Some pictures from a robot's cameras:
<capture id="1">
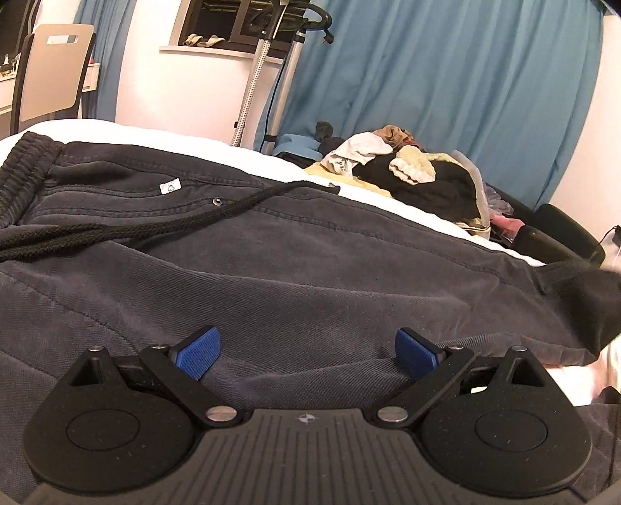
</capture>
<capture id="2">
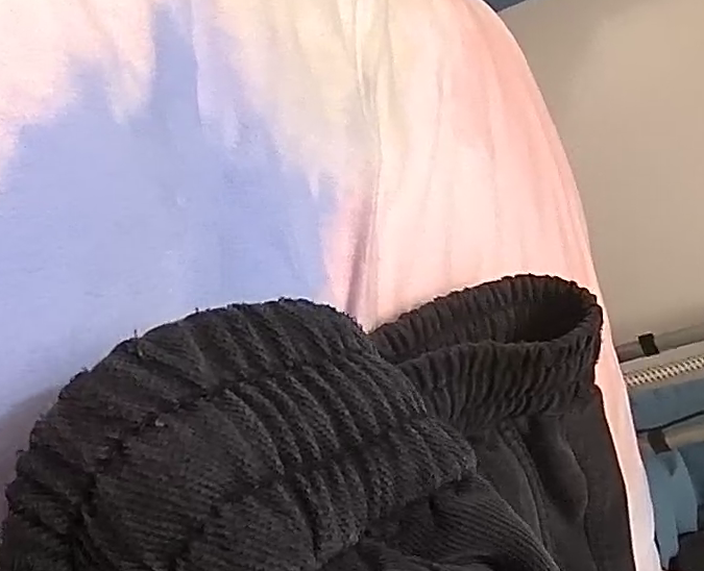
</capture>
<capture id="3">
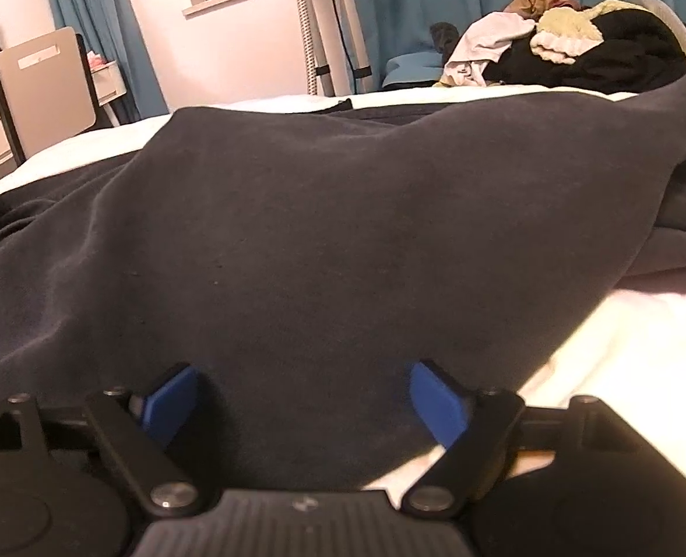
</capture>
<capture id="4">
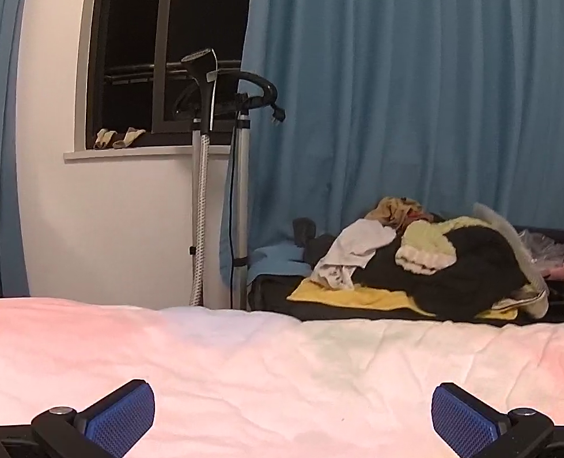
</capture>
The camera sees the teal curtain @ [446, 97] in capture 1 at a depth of 1141 mm.
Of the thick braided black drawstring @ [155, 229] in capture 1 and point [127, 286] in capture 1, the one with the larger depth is the thick braided black drawstring @ [155, 229] in capture 1.
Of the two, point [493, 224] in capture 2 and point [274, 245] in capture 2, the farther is point [493, 224] in capture 2.
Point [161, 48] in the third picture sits 1525 mm from the camera.
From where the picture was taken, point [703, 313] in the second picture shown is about 1471 mm away.
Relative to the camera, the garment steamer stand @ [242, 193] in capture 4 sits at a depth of 1245 mm.
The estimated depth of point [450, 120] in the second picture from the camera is 429 mm.
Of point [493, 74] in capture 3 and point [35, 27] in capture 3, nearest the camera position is point [493, 74] in capture 3.
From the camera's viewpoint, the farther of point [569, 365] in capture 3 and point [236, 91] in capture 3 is point [236, 91] in capture 3.
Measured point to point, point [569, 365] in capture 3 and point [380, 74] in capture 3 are 1207 mm apart.
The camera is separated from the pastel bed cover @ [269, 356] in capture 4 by 503 mm.
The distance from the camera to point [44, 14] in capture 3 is 1330 mm.
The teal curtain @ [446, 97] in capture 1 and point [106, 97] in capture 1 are 1796 mm apart.
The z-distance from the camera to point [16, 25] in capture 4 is 1425 mm.
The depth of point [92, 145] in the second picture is 215 mm.
